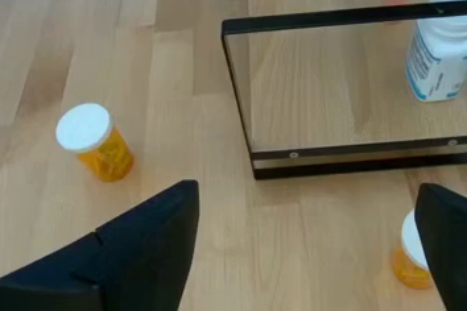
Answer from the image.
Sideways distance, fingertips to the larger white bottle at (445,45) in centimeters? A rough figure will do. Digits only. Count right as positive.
12
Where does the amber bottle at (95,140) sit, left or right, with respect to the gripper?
left
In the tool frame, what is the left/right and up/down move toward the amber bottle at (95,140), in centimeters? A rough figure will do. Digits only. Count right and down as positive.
[-15, 7]
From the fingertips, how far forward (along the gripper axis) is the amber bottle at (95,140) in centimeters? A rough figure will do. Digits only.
22
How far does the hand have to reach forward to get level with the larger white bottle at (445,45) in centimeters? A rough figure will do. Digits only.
22
